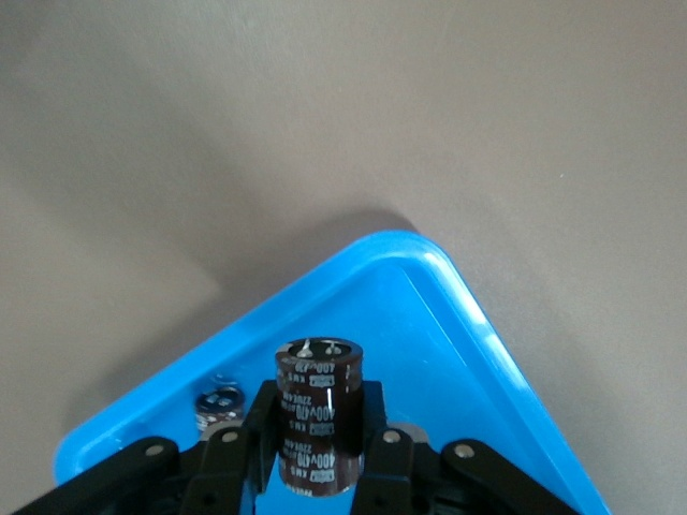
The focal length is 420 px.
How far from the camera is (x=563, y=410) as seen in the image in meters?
0.270

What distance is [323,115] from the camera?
22.4cm

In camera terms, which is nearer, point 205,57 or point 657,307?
point 205,57

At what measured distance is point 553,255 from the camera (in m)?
0.245

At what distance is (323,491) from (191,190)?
17.1cm

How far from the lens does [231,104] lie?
0.221 meters

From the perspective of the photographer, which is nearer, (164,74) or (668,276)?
(164,74)

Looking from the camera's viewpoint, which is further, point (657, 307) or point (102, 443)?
point (657, 307)

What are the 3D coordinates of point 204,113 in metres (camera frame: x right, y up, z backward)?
(-0.076, 0.080, -0.222)

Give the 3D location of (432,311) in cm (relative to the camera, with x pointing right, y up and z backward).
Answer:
(5.1, -3.0, -24.9)

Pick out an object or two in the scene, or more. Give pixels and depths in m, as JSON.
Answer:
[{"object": "electrolytic capacitor", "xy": [319, 412], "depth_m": 0.127}]

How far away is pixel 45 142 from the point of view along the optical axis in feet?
0.733

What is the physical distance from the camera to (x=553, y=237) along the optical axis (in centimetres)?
24.3

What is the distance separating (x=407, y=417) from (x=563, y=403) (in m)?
0.102

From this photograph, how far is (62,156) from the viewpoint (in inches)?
8.87

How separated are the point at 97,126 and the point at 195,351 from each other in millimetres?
132

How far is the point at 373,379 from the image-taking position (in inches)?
10.23

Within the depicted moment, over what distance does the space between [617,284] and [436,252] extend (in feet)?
0.418
